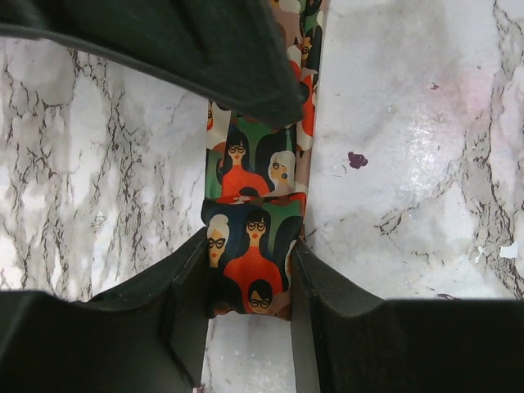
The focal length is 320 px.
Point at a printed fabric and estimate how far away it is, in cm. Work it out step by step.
Position in the image: (257, 163)
Opposite edges: (206, 152), (309, 163)
Apparent span = sqrt((309 - 206)^2 + (163 - 152)^2) = 104 px
True span ≈ 5.2 cm
Depth = focal length * true span / apparent span = 320 * 5.2 / 104 = 16.0 cm
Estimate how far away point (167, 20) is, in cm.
9.4
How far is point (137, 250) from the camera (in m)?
0.171
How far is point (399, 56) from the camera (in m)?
0.155
